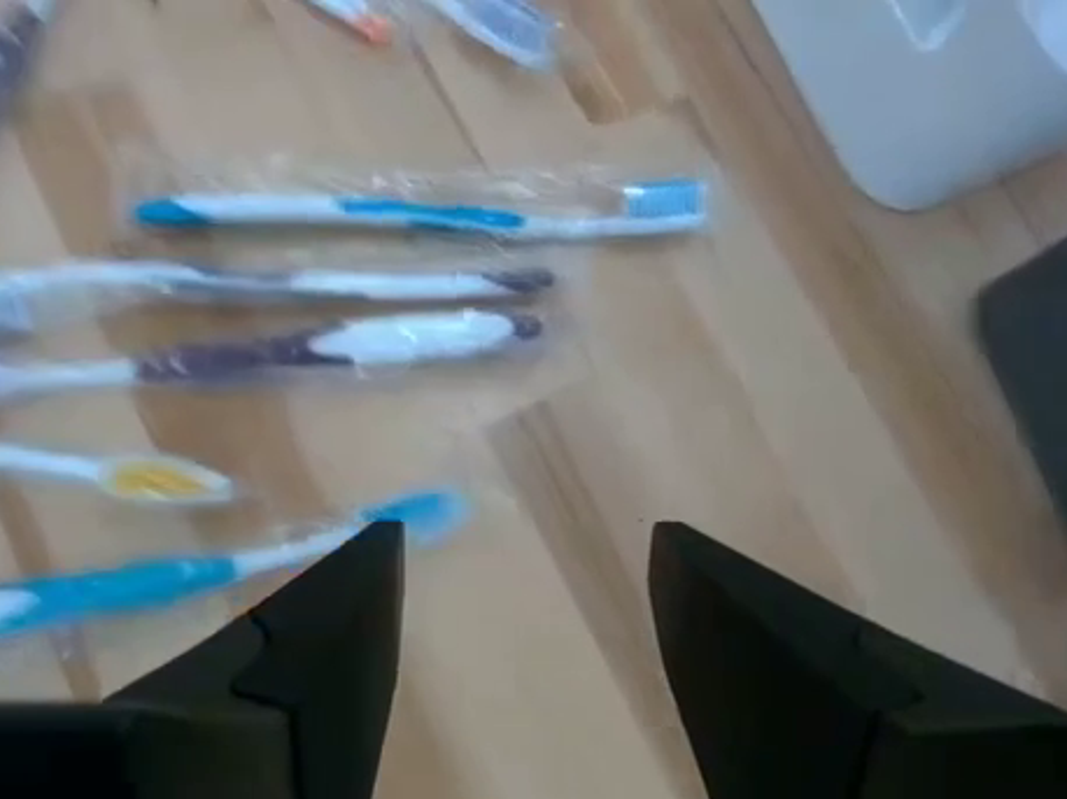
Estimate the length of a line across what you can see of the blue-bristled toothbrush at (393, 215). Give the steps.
True size ≈ 18.2 cm
Edges: (143, 223), (704, 207)
Size in the image = √((704 - 143)² + (223 - 207)²) = 561 px
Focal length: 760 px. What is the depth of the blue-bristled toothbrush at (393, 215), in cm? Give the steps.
Depth = focal length × true size / size in the image = 760 × 18.2 / 561 = 24.7 cm
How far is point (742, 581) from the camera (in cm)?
8.4
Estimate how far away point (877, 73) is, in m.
0.257
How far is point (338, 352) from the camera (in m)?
0.223
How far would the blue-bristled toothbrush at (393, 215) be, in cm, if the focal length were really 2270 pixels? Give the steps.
Depth = focal length × true size / size in the image = 2270 × 18.2 / 561 = 73.6 cm
